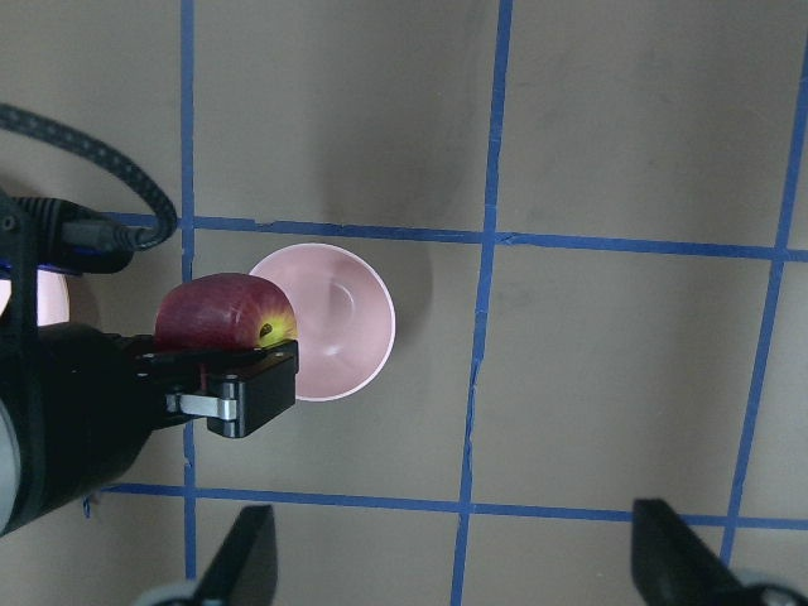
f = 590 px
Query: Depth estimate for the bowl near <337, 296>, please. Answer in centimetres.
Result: Approximately 48.6 cm.
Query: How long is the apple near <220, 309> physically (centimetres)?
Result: 6.8 cm or so.
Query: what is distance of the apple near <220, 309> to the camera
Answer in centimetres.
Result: The camera is 28.9 cm from the apple near <220, 309>.
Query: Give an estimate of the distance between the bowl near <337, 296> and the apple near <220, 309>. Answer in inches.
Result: Straight line: 7.9 in.
